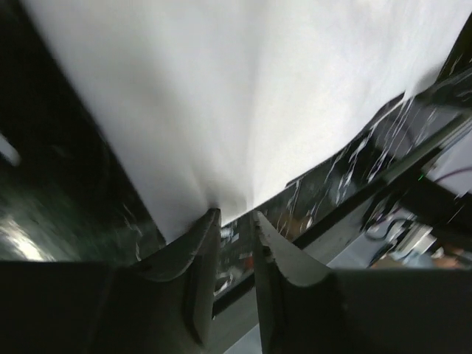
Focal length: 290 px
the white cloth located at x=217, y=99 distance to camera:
0.11 metres
